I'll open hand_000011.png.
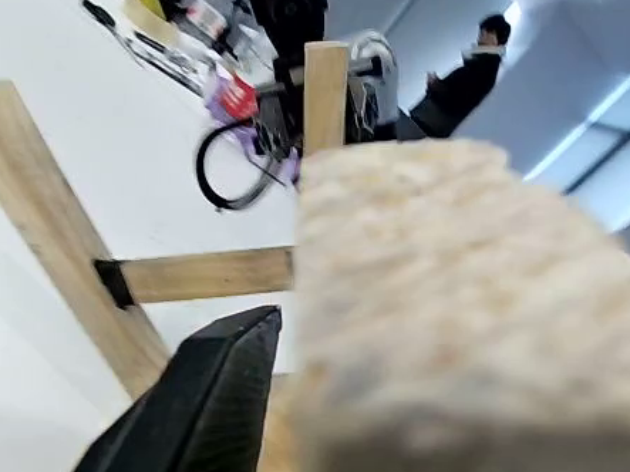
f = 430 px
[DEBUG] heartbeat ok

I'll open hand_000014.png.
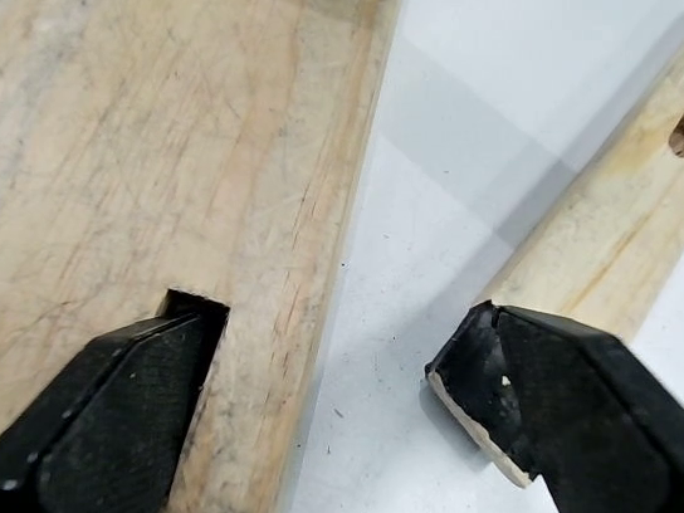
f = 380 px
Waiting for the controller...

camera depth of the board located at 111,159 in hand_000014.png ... 0.103 meters
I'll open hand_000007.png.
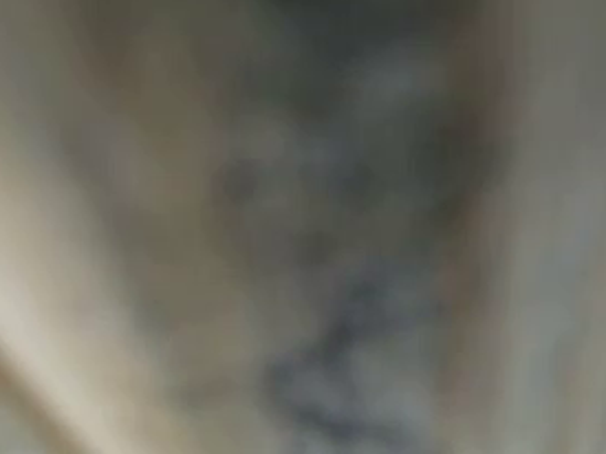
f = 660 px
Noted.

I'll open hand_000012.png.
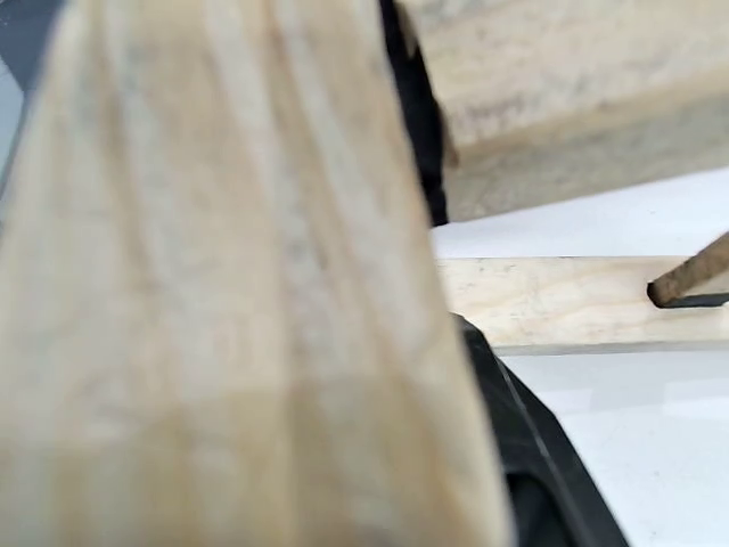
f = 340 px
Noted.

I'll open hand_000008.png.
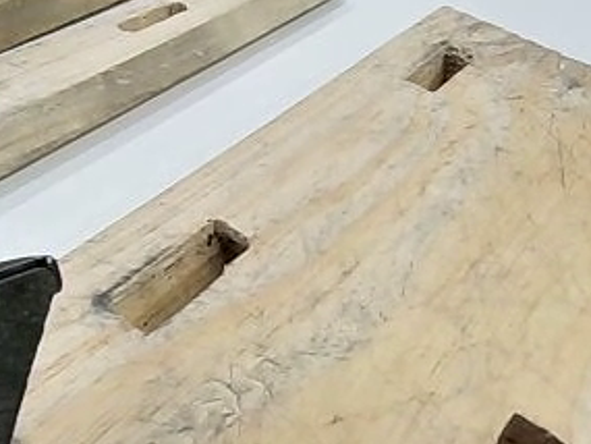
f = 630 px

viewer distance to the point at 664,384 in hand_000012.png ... 0.129 meters
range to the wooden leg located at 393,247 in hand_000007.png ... 0.039 meters
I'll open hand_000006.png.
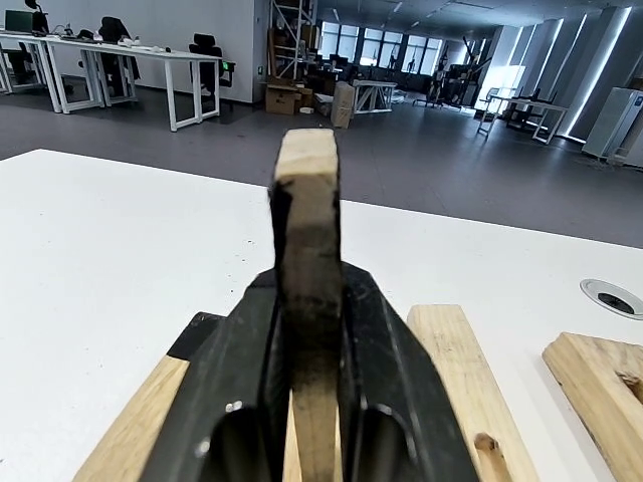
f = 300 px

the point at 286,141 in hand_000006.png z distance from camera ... 0.070 meters
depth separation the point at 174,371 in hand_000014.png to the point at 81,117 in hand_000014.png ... 0.028 meters
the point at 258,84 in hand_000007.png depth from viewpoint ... 0.035 meters
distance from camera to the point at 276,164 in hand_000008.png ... 0.189 meters
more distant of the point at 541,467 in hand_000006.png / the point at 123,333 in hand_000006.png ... The point at 123,333 in hand_000006.png
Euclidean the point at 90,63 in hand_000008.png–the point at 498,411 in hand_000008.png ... 0.177 meters
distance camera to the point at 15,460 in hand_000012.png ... 0.091 meters
